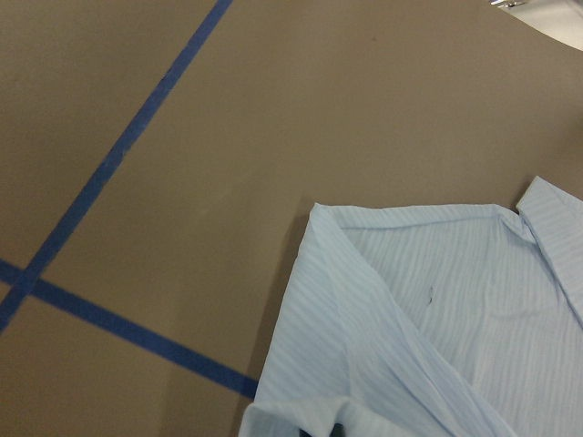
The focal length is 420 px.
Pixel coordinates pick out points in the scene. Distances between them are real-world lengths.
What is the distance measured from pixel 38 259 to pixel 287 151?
0.551 feet

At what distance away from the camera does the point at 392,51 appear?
0.357 metres

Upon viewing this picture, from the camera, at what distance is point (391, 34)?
1.194 feet

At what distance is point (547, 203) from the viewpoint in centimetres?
34.1

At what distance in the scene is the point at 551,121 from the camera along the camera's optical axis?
14.83 inches

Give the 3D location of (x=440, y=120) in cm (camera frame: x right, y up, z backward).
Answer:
(12.1, 8.2, -34.5)

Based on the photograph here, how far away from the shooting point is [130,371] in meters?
0.229

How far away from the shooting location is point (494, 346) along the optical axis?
286 mm

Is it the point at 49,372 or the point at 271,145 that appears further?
the point at 271,145

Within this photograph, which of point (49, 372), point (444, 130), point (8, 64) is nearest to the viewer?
point (49, 372)

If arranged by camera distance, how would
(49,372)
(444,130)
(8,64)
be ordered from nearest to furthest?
(49,372), (8,64), (444,130)

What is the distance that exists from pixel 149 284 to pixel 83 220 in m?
0.055

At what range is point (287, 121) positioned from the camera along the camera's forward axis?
1.011 ft

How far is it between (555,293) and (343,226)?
170 millimetres

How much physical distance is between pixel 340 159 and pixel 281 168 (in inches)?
1.78

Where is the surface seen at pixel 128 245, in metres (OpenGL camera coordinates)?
(-0.097, -0.014, -0.251)

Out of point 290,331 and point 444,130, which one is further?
point 444,130

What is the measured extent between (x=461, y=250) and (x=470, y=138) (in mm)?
100

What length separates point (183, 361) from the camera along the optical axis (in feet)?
0.778

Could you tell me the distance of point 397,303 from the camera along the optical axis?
278mm

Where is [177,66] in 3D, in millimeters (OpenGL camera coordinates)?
(-82, 110, -301)

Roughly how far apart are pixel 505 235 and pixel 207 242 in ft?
0.726

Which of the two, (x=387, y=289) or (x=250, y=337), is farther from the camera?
(x=387, y=289)
